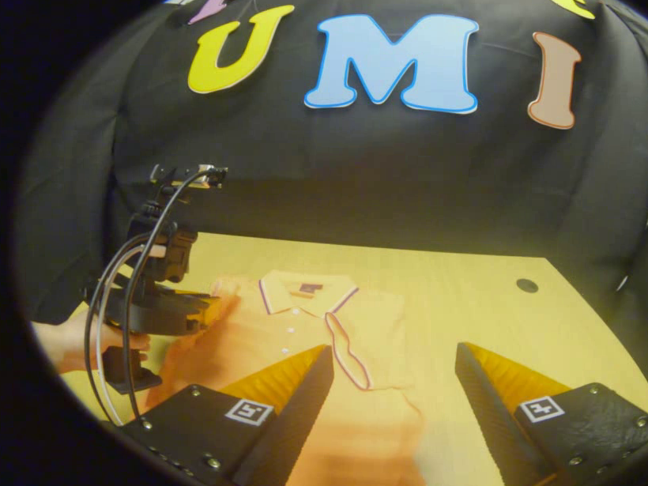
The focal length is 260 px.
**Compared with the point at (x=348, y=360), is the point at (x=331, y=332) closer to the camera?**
no

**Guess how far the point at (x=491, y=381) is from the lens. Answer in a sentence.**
Seen from the camera, the point at (x=491, y=381) lies at a depth of 7.9 cm.

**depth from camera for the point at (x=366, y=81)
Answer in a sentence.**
In camera coordinates, the point at (x=366, y=81) has a depth of 40.0 cm.

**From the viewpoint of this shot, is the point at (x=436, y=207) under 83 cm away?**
yes

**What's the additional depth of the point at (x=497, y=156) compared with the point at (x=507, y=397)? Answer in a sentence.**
The depth offset of the point at (x=497, y=156) relative to the point at (x=507, y=397) is 34.0 cm.

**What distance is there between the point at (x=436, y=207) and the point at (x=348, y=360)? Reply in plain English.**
Straight-line distance, the point at (x=436, y=207) to the point at (x=348, y=360): 39.3 cm.

